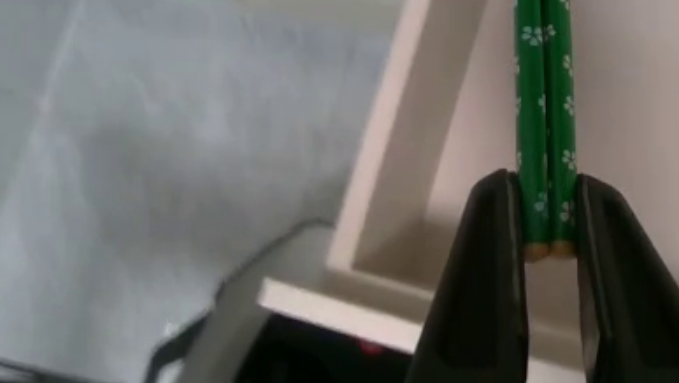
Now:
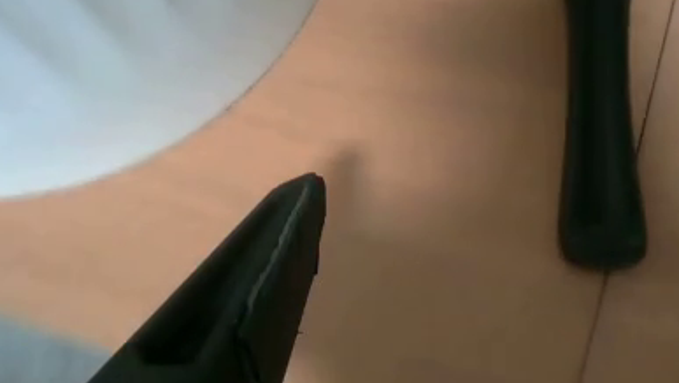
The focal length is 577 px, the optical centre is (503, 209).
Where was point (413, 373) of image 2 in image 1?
out of view
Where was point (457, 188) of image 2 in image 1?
out of view
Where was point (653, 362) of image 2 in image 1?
out of view
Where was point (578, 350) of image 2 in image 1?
out of view
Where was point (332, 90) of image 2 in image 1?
out of view
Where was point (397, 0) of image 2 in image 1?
out of view
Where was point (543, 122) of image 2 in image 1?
out of view
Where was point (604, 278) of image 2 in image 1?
out of view
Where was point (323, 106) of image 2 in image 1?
out of view
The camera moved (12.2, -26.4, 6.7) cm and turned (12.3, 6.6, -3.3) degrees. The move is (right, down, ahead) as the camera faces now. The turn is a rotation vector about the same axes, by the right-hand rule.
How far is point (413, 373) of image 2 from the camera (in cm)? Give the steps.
Same point in image 1: out of view, so can't triangulate
Depth ≈ 14.9 cm
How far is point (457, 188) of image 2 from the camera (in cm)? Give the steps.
Same point in image 1: out of view, so can't triangulate
Depth ≈ 16.7 cm
